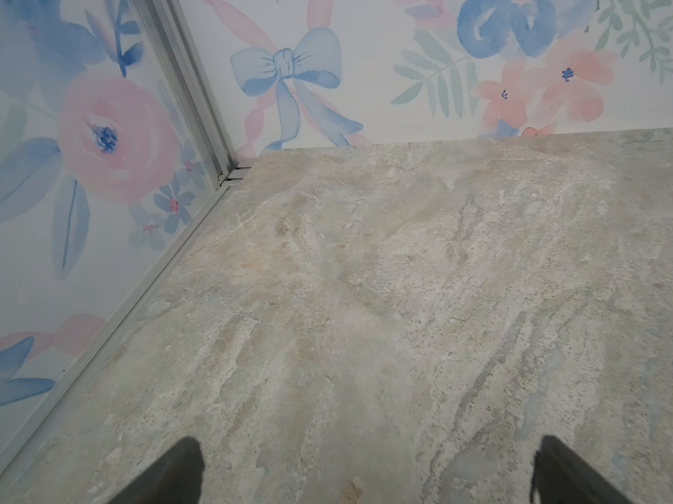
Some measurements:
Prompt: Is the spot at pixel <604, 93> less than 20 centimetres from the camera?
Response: No.

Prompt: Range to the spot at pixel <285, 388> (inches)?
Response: Around 8.6 inches.

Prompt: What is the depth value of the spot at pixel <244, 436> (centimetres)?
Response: Around 20.1 centimetres.

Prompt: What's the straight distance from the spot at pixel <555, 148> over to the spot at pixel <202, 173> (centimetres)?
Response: Around 45.8 centimetres.

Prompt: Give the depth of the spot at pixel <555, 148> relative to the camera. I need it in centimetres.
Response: Around 36.5 centimetres.

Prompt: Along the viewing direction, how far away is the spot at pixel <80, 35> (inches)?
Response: Around 13.7 inches.

